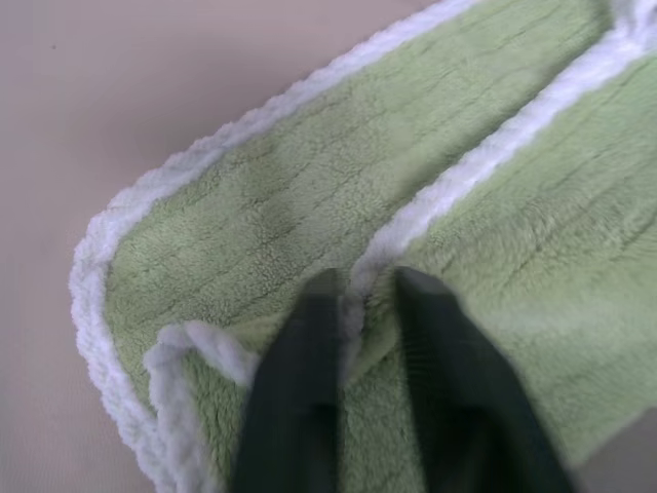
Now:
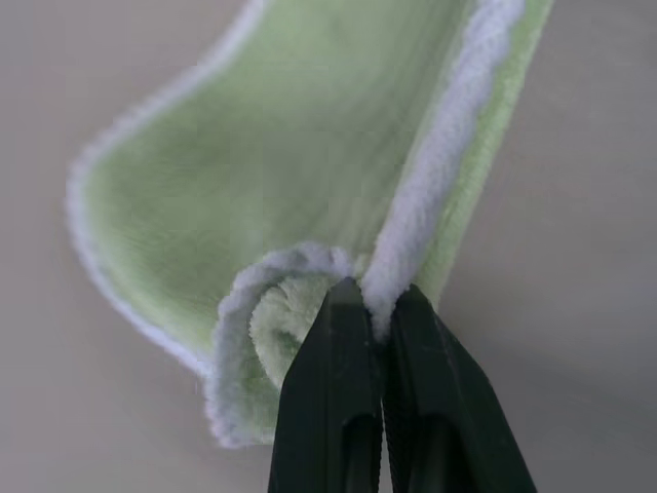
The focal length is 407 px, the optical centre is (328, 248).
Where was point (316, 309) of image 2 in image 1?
moved
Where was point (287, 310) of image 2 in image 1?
moved
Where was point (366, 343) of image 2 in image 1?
on the gripper
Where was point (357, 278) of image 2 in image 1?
moved
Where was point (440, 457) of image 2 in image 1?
on the gripper
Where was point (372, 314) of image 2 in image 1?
on the gripper
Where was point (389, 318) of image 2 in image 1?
on the gripper
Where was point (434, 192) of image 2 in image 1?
moved
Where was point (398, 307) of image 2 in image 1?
on the gripper
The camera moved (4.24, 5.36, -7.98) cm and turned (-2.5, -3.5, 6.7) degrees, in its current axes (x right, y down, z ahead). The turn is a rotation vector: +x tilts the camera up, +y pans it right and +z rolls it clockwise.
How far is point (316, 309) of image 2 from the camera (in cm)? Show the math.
In image 1: it moved, so can't triangulate
Depth ~ 8.7 cm
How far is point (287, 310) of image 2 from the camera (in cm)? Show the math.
In image 1: it moved, so can't triangulate
Depth ~ 9.0 cm
